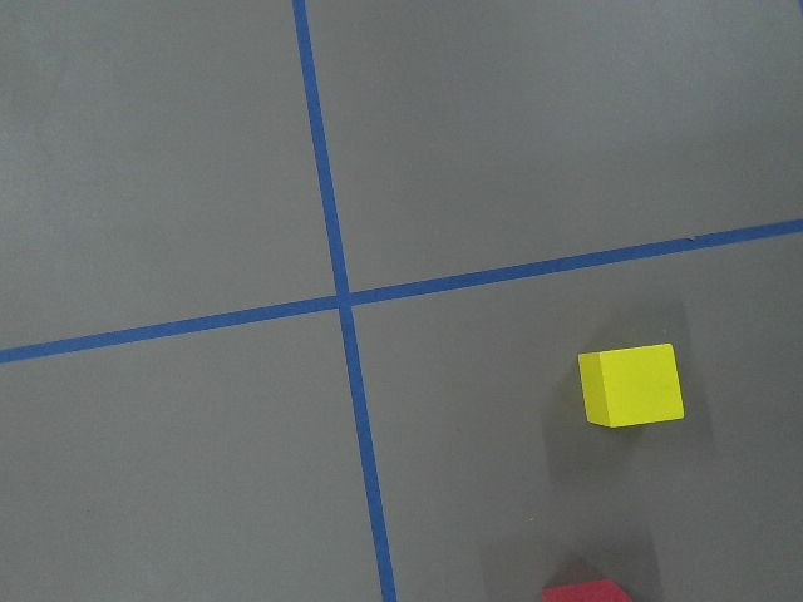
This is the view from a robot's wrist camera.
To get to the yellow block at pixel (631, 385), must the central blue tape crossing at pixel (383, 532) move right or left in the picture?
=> right
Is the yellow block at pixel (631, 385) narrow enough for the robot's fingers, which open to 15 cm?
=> yep
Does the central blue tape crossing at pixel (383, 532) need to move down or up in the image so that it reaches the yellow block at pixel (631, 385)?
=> up
